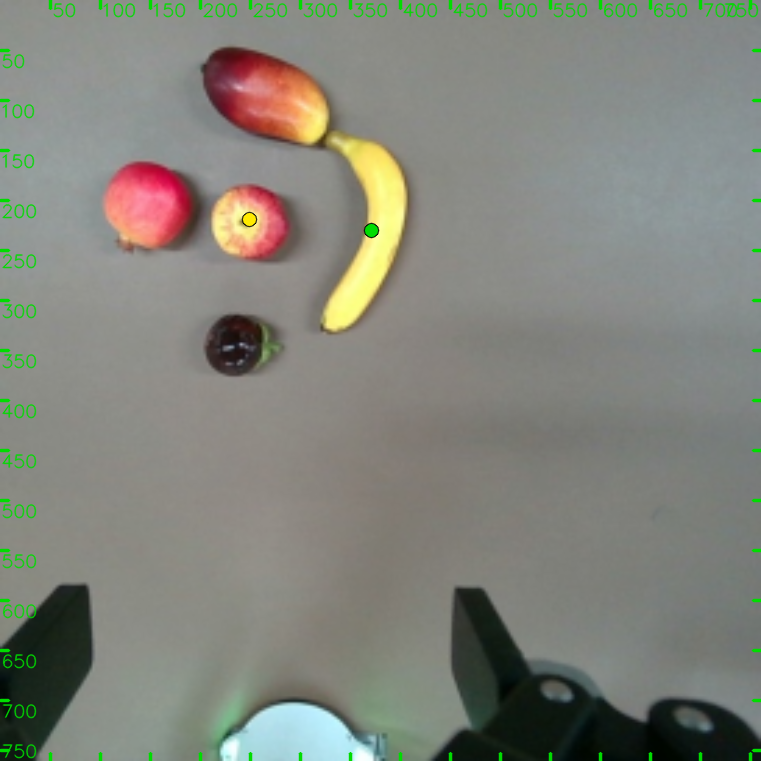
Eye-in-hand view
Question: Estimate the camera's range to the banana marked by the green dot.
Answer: 58.1 centimeters.

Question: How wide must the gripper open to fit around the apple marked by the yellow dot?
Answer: 7.0 centimeters.

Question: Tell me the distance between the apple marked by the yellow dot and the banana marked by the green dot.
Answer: 11.5 centimeters.

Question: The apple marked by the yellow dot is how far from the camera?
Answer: 56.0 centimeters.

